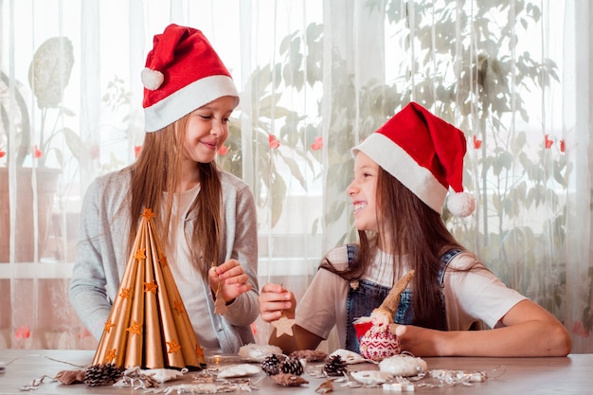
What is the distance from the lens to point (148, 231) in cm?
125

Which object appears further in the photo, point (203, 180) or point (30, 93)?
point (30, 93)

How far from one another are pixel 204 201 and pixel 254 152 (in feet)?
2.42

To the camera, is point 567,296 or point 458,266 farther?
point 567,296

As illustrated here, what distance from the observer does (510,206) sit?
2.62 m

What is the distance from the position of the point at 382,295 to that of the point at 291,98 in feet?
3.20

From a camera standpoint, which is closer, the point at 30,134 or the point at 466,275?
the point at 466,275

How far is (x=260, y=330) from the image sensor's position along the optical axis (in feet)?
8.32

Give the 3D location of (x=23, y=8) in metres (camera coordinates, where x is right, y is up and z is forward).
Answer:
(-0.89, 0.62, 2.53)

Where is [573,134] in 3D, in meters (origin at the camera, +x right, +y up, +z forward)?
(0.95, 0.21, 2.65)

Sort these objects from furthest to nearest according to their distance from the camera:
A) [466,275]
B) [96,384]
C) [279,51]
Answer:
[279,51]
[466,275]
[96,384]

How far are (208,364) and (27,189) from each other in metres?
1.44

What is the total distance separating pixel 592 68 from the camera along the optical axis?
8.71ft

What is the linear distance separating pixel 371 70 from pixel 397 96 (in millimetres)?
120

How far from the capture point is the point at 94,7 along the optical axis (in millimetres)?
2525

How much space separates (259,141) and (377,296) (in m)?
0.92

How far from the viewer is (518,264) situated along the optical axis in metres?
2.62

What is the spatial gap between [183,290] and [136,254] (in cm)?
54

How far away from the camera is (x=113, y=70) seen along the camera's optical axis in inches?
100

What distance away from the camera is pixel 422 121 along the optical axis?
1.80 m

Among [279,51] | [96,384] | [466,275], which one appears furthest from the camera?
[279,51]

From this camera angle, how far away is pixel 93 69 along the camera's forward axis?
99.5 inches

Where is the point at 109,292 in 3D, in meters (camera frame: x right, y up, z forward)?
(-0.42, -0.21, 1.75)
